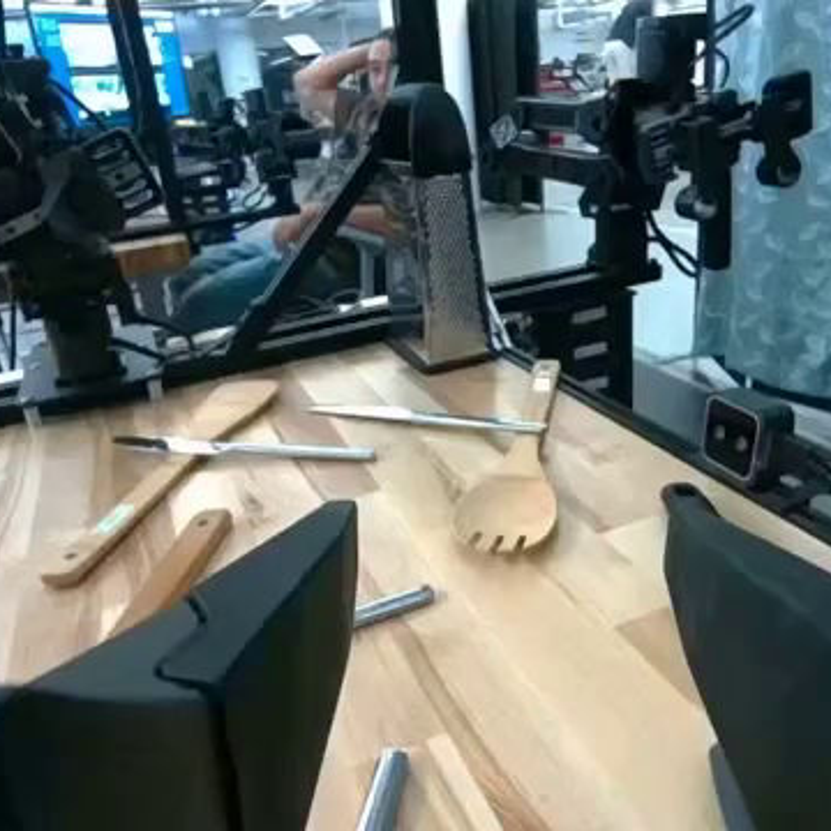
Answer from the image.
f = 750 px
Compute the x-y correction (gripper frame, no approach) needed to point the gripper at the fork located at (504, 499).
2.0 cm right and 14.6 cm down.
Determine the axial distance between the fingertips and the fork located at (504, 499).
Approx. 32.1 cm.
